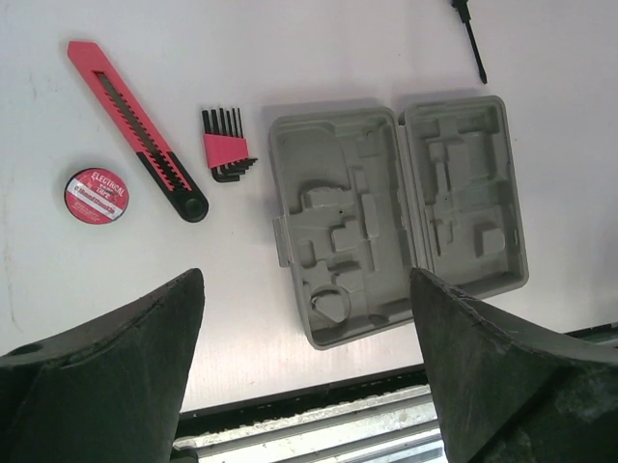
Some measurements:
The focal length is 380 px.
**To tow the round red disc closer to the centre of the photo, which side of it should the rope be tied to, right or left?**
Right

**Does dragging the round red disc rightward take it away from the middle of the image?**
No

